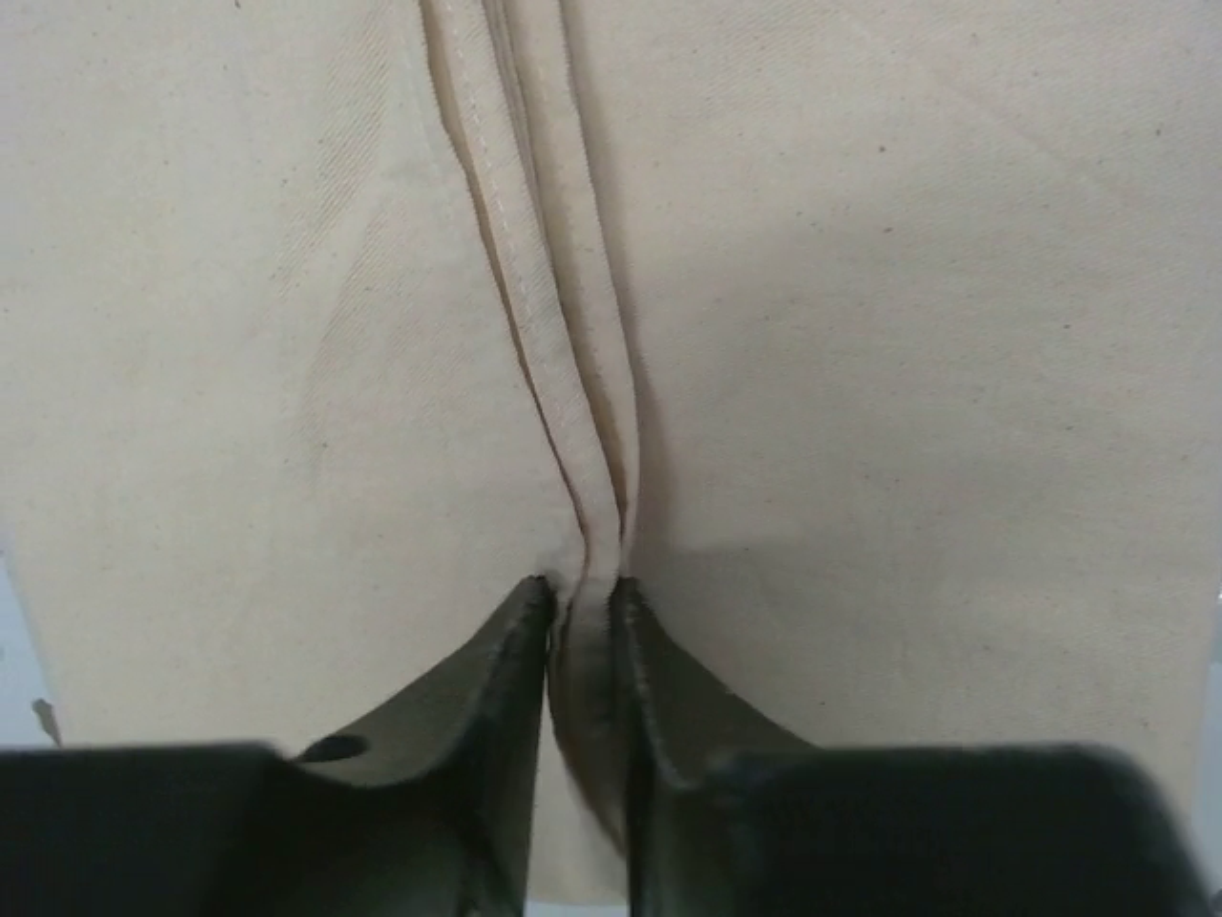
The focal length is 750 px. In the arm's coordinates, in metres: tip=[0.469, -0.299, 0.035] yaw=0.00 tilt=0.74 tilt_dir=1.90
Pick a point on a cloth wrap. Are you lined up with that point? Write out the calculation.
Cloth wrap: at (554, 287)
Where the gripper would land if lowered vertically: (582, 587)
Gap right in the picture ~ -0.002 m
Gap up in the picture ~ 0.057 m
Picture right, in the arm's axes = (cos(yaw), sin(yaw)) = (cos(0.00), sin(0.00)) = (1.000, 0.000)
Picture up, in the arm's axes = (-sin(yaw), cos(yaw)) = (0.000, 1.000)
Move = gap right * picture right + gap up * picture up = -0.002 * (1.000, 0.000) + 0.057 * (0.000, 1.000) = (-0.002, 0.057) m
Goal = tip + move = (0.469, -0.299) + (-0.002, 0.057) = (0.467, -0.242) m
Length of the move = sqrt((-0.002)**2 + 0.057**2) = 0.057 m
Lined up (within 0.02 m)? 0.057 >= 0.02, so no
